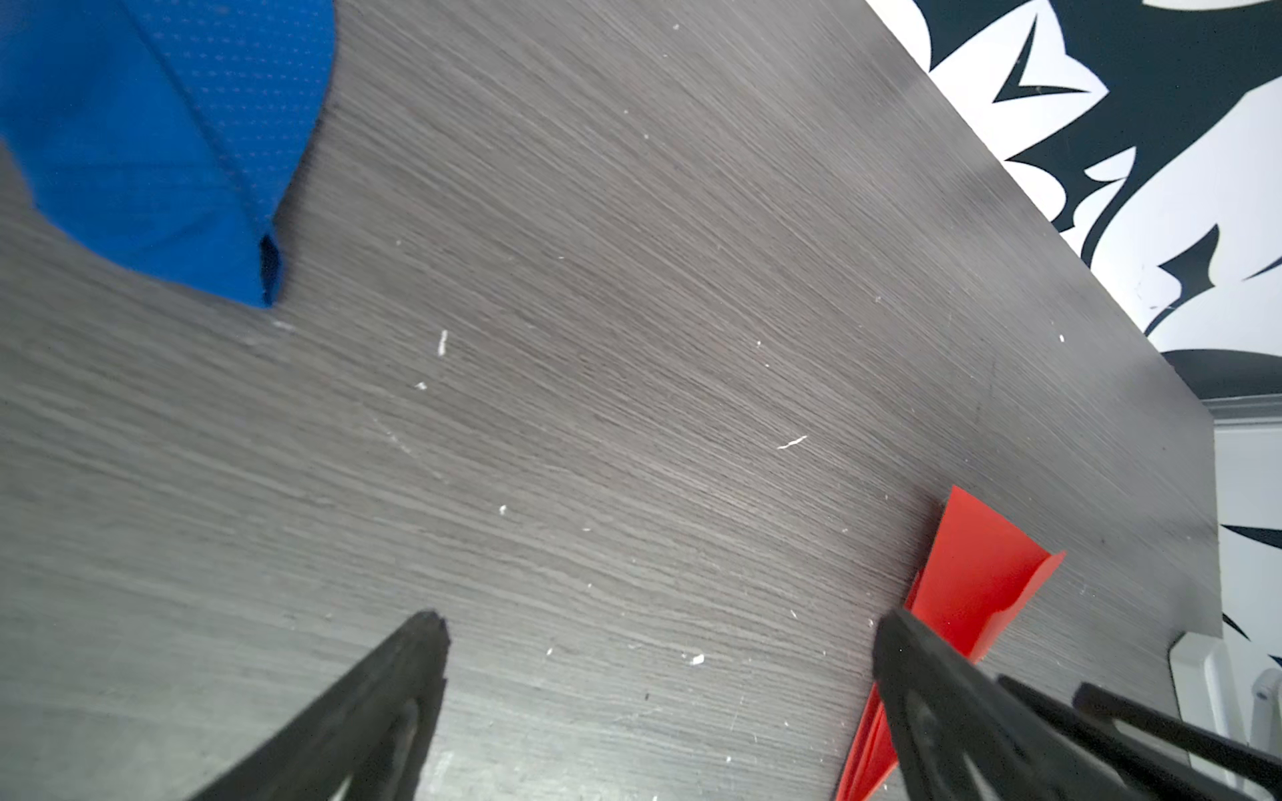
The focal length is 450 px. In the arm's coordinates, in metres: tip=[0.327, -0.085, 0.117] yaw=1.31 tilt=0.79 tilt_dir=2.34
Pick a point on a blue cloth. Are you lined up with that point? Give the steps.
Blue cloth: at (162, 98)
Going straight down, the gripper lands at: (534, 561)
Gap right in the image ~ -0.118 m
Gap up in the image ~ 0.130 m
Image right, in the arm's axes = (cos(yaw), sin(yaw)) = (cos(1.31), sin(1.31)) = (0.258, 0.966)
Image up, in the arm's axes = (-sin(yaw), cos(yaw)) = (-0.966, 0.258)
Move = gap right * image right + gap up * image up = -0.118 * (0.258, 0.966) + 0.130 * (-0.966, 0.258) = (-0.156, -0.080) m
Target = tip + move = (0.327, -0.085) + (-0.156, -0.080) = (0.171, -0.165) m
Distance to move = sqrt((-0.156)**2 + (-0.080)**2) = 0.175 m
Lined up (within 0.02 m)? 0.175 >= 0.02, so no
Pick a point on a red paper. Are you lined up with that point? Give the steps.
Red paper: at (985, 571)
Going straight down, the gripper lands at: (534, 561)
Gap right in the image ~ 0.275 m
Gap up in the image ~ -0.026 m
Image right, in the arm's axes = (cos(yaw), sin(yaw)) = (cos(1.31), sin(1.31)) = (0.258, 0.966)
Image up, in the arm's axes = (-sin(yaw), cos(yaw)) = (-0.966, 0.258)
Move = gap right * image right + gap up * image up = 0.275 * (0.258, 0.966) + (-0.026) * (-0.966, 0.258) = (0.096, 0.259) m
Target = tip + move = (0.327, -0.085) + (0.096, 0.259) = (0.423, 0.174) m
Distance to move = sqrt(0.096**2 + 0.259**2) = 0.276 m
Lined up (within 0.02 m)? 0.276 >= 0.02, so no
